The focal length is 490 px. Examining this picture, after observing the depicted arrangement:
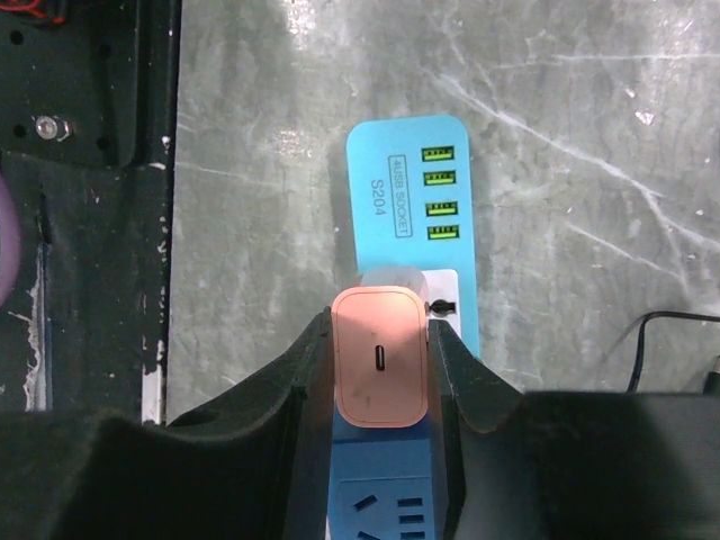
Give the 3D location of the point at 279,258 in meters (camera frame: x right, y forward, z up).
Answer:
(-0.038, 0.242, 0.006)

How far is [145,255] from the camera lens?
0.826 ft

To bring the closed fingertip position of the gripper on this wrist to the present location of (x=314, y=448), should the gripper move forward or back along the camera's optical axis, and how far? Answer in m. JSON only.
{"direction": "back", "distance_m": 0.057}

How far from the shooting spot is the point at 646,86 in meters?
0.20

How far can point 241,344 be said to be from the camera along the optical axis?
255 mm

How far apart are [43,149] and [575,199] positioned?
0.25 m

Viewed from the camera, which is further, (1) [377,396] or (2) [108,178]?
(2) [108,178]

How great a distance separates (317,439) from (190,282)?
0.18 meters

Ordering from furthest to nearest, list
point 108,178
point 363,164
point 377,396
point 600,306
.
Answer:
point 108,178 → point 600,306 → point 363,164 → point 377,396

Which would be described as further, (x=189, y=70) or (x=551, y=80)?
(x=189, y=70)

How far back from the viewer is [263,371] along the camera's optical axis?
0.10 metres

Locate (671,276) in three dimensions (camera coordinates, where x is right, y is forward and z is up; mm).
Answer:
(144, 212, -3)

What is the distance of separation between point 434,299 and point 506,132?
0.269 ft

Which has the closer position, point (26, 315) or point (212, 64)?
point (212, 64)

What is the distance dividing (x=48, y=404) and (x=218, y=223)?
0.14 metres

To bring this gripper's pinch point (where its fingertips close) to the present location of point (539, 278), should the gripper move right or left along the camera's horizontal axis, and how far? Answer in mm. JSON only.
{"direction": "right", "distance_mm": 76}

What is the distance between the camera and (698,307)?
21.3cm

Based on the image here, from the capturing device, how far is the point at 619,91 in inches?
7.89

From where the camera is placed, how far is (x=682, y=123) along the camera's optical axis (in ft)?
0.65

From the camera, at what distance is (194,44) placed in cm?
22.8

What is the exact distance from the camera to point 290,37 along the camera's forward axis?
220 mm

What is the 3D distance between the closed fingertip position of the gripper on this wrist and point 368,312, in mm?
13

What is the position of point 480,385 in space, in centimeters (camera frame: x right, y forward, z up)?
(2.2, 8.8, -2.1)

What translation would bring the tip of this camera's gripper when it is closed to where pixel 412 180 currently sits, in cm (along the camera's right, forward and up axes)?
(1.2, 4.4, 5.4)

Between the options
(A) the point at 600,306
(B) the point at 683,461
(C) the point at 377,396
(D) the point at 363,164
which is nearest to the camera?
(B) the point at 683,461

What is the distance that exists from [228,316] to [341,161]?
0.10m

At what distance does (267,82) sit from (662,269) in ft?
0.66
